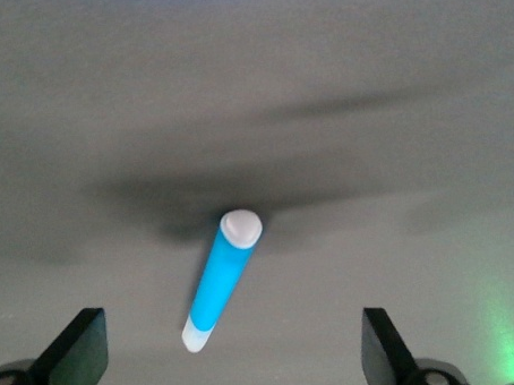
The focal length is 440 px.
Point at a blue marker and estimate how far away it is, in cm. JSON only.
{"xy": [240, 227], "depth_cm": 15.2}
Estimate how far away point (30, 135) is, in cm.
11.9
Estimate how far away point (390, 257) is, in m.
0.197
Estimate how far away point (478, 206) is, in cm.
16.8
